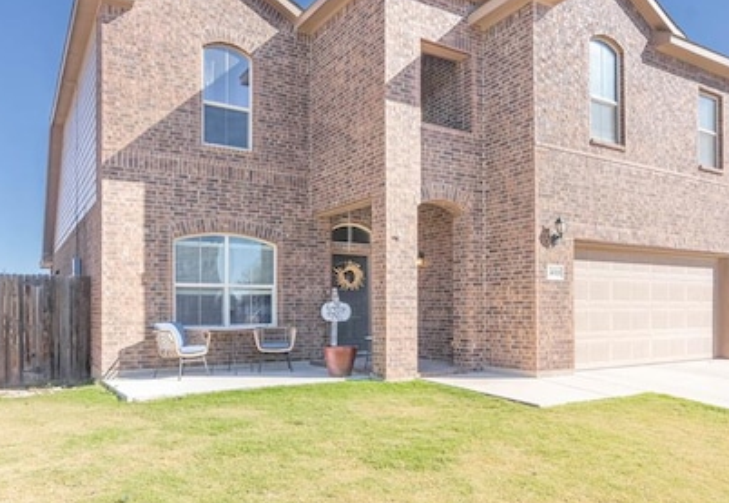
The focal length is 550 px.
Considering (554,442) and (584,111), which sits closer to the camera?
(554,442)

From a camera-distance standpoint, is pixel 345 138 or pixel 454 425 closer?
pixel 454 425

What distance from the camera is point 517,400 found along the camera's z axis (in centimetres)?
737

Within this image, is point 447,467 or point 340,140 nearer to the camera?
point 447,467

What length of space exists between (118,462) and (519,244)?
707 centimetres

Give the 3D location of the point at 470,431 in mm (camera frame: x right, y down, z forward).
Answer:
(1178, 1968, 5914)

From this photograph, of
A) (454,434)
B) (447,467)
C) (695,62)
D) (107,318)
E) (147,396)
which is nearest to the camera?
(447,467)

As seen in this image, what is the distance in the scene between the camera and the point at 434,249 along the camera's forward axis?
11632 millimetres

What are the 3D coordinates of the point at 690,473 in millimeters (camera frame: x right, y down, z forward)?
(2822, 1914, 4497)

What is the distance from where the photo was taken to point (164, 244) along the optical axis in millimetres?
10656

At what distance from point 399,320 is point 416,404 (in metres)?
2.14

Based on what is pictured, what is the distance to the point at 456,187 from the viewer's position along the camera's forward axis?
33.2 ft

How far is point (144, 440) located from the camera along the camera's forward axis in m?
5.81

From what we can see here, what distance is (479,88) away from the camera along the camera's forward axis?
10.5 m

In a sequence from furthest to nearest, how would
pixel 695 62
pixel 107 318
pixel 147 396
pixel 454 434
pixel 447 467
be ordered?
pixel 695 62, pixel 107 318, pixel 147 396, pixel 454 434, pixel 447 467

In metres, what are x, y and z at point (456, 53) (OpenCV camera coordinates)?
(1.77, -3.75, 10.39)

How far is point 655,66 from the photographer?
11.5 metres

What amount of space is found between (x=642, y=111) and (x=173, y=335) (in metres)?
10.2

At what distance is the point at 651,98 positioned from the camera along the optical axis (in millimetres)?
11386

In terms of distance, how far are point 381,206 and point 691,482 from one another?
245 inches

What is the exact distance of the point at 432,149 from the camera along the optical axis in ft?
32.6

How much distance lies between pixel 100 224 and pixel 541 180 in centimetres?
787

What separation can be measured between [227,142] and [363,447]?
7.81 meters
